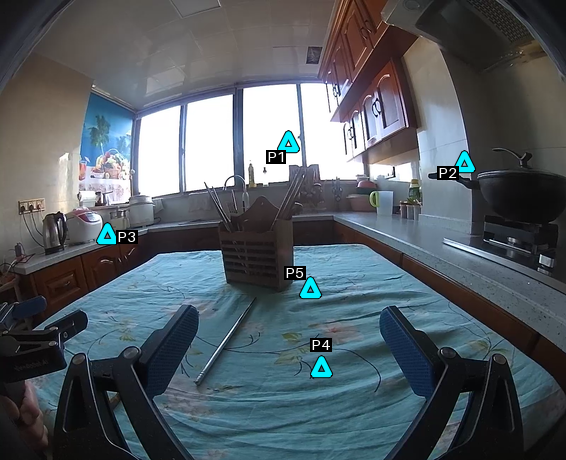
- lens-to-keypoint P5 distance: 421 millimeters
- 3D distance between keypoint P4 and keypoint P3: 2046 millimeters
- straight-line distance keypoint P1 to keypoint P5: 2007 millimeters
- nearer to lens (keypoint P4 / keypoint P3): Keypoint P4
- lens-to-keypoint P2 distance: 536 millimeters
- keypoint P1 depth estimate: 2074 millimeters
